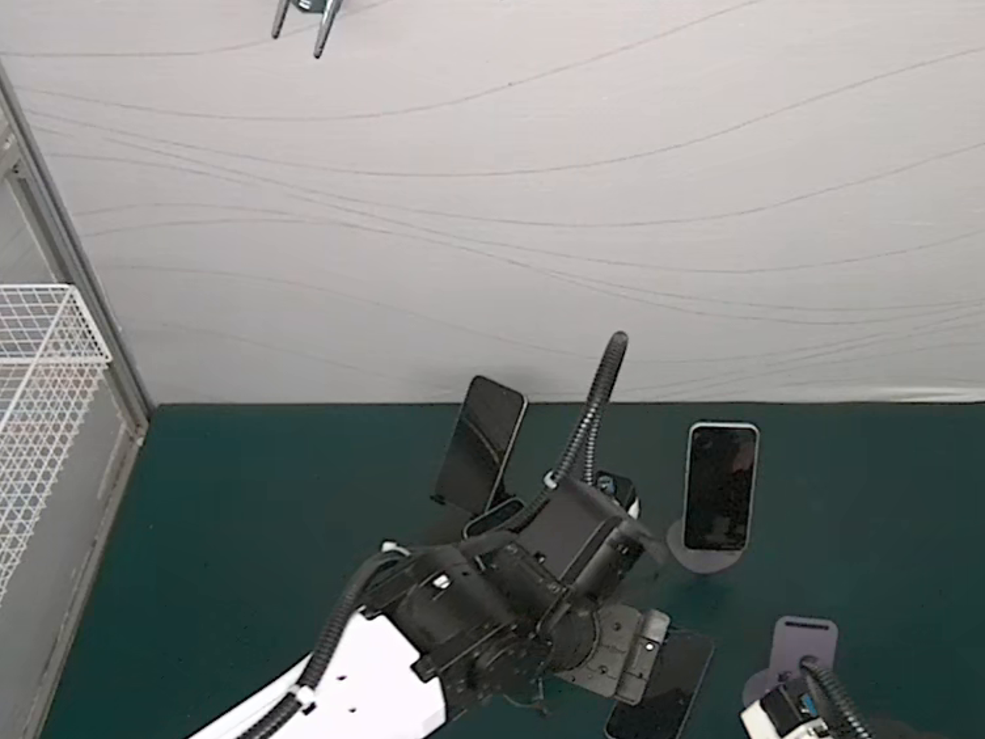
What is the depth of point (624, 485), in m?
0.672
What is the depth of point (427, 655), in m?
0.484
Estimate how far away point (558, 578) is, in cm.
54.5
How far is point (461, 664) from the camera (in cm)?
48.3
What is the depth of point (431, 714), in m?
0.496
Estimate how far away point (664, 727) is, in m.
0.943
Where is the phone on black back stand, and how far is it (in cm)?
(480, 430), 138.7 cm
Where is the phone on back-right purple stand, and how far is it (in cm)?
(721, 503), 103.3 cm
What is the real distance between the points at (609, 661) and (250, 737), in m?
0.280
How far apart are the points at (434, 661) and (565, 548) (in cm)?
10.8
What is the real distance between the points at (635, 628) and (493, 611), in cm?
17.8
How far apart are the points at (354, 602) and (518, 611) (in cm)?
8.7
